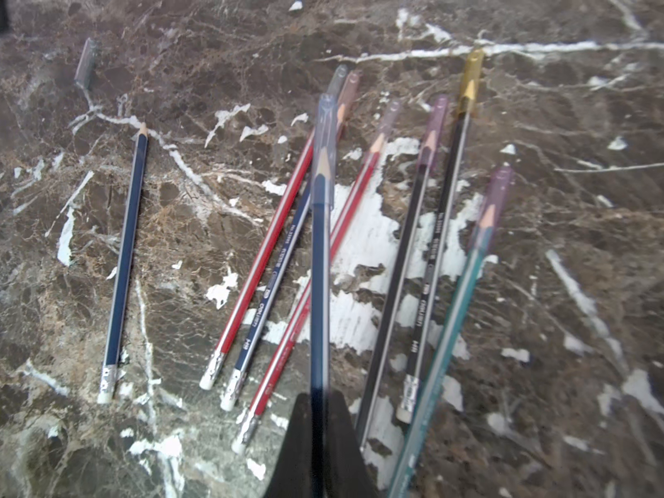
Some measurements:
* **the point at 645,274 z-depth (meters):** 0.141
* **shallower of the point at 113,41 and the point at 364,312:** point at 364,312
* **greater camera distance (the point at 579,108, the point at 74,86):** point at 74,86
* **depth reading for the point at 444,341 (meters):** 0.138
* **camera range to the point at 635,181 (meters):** 0.153
* **the point at 645,274 to the point at 579,108 dist (meters):** 0.090
